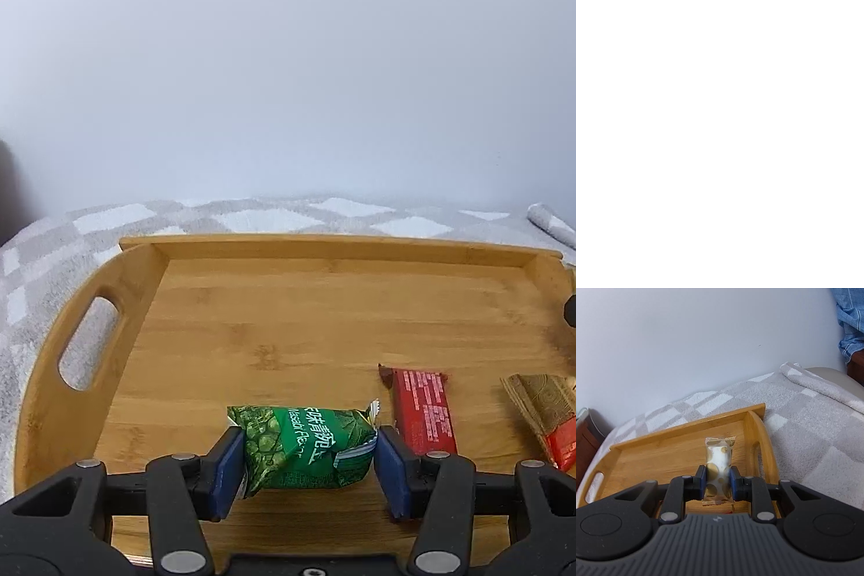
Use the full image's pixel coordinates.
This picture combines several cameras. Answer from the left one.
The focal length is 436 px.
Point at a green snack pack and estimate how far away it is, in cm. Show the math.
Pixel: (304, 445)
Edge pixels: (303, 407), (309, 489)
Size in the image = √((309 - 303)² + (489 - 407)²) = 82 px
True size ≈ 2.8 cm
Depth = focal length · true size / size in the image = 436 · 2.8 / 82 = 14.9 cm
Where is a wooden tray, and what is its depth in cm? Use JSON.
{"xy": [142, 325], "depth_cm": 26.0}
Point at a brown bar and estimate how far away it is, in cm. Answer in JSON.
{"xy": [423, 409], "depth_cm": 19.4}
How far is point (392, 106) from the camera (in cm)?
47.7
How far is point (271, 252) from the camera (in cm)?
32.9
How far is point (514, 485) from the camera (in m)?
0.090
